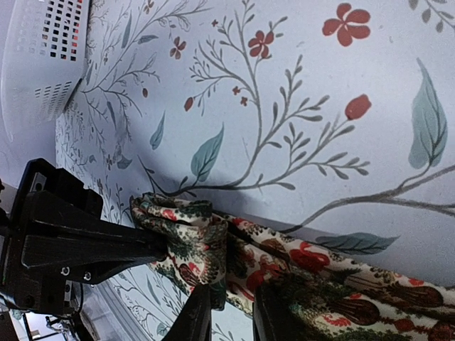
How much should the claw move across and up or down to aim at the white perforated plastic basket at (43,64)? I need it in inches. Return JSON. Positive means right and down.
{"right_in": -8.1, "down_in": -4.3}

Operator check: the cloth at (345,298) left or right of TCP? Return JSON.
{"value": "right"}

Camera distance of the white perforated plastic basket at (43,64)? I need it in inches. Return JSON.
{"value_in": 7.8}

